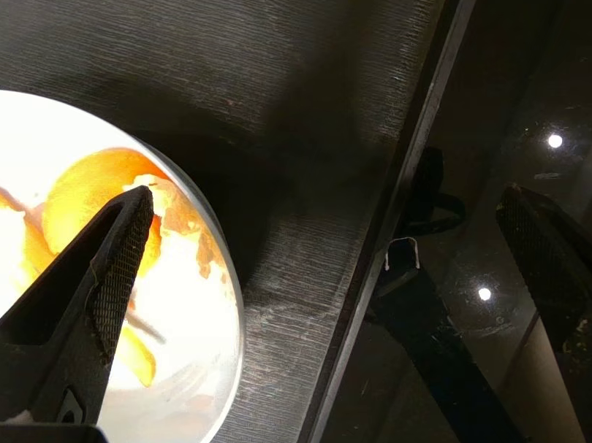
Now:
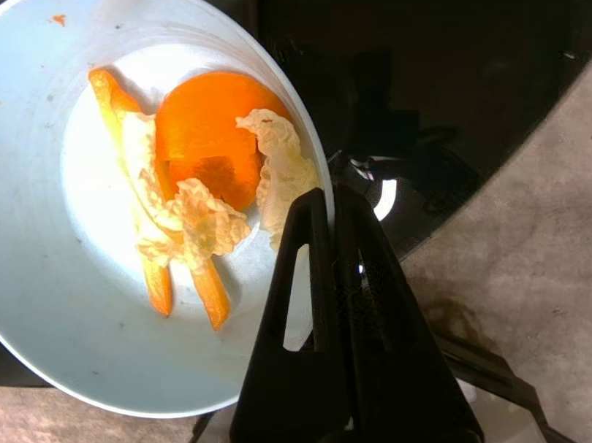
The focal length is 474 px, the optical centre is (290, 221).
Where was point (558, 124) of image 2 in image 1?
hidden
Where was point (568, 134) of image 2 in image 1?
hidden
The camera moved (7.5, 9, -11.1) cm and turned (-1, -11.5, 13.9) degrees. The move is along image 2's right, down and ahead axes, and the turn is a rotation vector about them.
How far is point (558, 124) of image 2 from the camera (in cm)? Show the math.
In image 1: hidden, so can't triangulate
Depth ≈ 66.7 cm
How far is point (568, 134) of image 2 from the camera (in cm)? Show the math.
In image 1: hidden, so can't triangulate
Depth ≈ 66.5 cm
